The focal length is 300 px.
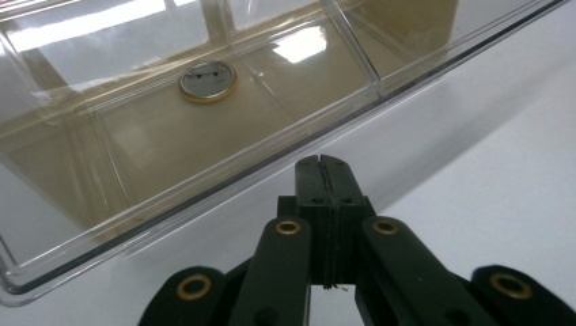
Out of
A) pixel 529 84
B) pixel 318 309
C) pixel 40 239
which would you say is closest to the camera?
pixel 318 309

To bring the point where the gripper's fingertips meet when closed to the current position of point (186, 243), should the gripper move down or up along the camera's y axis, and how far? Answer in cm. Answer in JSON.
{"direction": "down", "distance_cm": 3.7}

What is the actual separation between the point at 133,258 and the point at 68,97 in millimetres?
130

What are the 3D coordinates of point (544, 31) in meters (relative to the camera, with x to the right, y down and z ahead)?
(0.233, -0.119, 0.266)

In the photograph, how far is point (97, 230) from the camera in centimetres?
15.8

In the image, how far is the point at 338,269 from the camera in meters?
0.08

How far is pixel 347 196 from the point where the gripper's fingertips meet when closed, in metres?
0.03

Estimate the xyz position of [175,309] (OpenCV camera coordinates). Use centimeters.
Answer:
(-2.0, 2.6, 5.2)

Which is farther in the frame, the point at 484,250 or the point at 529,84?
the point at 529,84

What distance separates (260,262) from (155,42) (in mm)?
222

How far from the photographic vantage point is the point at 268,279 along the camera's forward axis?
0.182 ft

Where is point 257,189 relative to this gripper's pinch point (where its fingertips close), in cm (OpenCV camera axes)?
(-2.8, 0.9, 6.8)

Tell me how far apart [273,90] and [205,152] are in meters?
0.07

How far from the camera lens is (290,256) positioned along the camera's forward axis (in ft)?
0.20

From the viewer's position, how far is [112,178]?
0.18 metres

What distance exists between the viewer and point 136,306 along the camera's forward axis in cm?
14.6

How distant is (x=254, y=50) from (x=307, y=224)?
0.21 m

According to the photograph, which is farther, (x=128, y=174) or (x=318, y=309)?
(x=128, y=174)

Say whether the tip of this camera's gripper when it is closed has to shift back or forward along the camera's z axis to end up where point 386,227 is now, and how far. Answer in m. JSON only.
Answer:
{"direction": "back", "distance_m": 0.040}

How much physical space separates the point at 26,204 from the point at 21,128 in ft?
0.19

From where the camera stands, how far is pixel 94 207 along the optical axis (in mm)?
173

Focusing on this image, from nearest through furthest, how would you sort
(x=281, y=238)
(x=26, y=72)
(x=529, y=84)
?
(x=281, y=238)
(x=26, y=72)
(x=529, y=84)

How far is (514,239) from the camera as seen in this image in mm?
162

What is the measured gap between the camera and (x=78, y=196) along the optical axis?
178 mm

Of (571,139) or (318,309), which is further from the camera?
(571,139)

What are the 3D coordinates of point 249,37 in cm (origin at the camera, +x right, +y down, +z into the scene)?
(-3.4, -11.0, 25.6)

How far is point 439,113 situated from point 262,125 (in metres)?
0.13
